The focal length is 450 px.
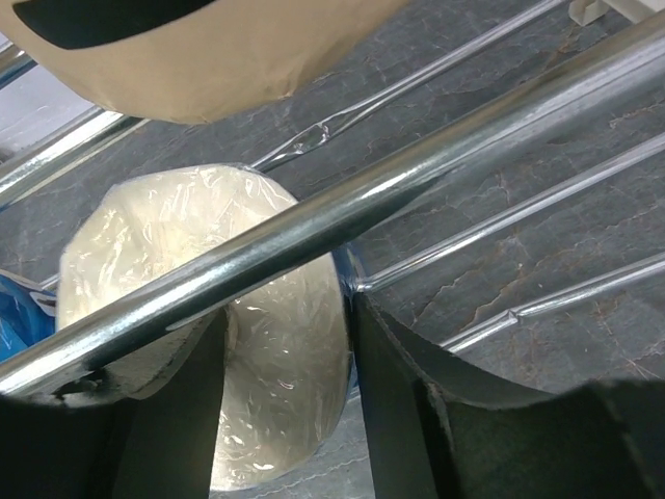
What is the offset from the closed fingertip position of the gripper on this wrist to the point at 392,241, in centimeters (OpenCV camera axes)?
(5.0, -2.2, 13.1)

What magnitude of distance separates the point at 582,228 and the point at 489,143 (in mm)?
209

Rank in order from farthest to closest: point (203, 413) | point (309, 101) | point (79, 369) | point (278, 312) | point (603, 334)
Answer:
1. point (309, 101)
2. point (603, 334)
3. point (278, 312)
4. point (203, 413)
5. point (79, 369)

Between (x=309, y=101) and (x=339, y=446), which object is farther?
(x=309, y=101)

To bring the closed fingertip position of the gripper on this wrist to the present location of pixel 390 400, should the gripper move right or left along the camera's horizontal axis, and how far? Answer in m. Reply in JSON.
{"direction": "right", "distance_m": 0.026}

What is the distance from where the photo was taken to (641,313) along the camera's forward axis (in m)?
0.225

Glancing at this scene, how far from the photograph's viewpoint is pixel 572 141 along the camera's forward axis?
0.891 feet

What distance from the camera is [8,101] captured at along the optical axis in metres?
0.431

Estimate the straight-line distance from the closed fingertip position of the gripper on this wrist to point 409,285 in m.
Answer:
0.129

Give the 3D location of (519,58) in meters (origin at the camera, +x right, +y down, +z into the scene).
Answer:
(0.123, -0.126, 0.307)

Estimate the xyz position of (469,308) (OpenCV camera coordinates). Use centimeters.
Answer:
(7.3, 3.2, 25.0)

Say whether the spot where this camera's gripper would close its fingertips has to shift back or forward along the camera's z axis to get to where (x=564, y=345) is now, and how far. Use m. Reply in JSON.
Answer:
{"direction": "forward", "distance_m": 0.080}

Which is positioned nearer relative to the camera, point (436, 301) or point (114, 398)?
point (114, 398)

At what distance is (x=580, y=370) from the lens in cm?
22.3

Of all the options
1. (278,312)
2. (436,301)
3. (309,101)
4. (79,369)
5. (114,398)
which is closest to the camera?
(114,398)

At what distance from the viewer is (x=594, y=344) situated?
22.5cm

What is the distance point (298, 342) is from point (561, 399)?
0.100 m

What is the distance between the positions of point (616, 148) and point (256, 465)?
0.828 ft

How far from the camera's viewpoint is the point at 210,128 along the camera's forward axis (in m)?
0.375

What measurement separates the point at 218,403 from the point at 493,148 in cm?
9.4

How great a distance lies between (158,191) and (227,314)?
0.045m

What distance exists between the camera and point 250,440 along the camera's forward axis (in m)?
0.135

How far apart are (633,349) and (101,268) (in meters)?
0.233

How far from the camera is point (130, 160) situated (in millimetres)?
390

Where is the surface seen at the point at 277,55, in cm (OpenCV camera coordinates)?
(-0.9, -3.1, 7.2)

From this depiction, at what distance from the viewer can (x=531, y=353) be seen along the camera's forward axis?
0.760 ft

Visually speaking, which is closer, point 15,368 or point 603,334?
point 15,368
